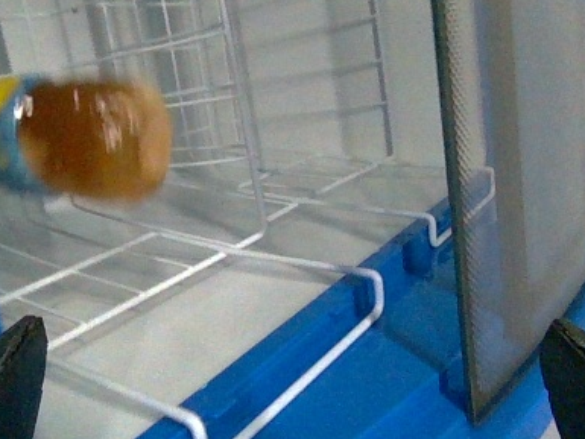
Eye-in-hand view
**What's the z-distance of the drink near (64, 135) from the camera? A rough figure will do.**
~29 cm

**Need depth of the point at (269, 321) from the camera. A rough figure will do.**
~32 cm

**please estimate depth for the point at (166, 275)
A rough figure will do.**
~38 cm

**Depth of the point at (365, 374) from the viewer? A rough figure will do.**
~29 cm

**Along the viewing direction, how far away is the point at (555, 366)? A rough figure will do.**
~10 cm

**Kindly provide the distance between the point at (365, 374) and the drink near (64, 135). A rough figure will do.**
~19 cm

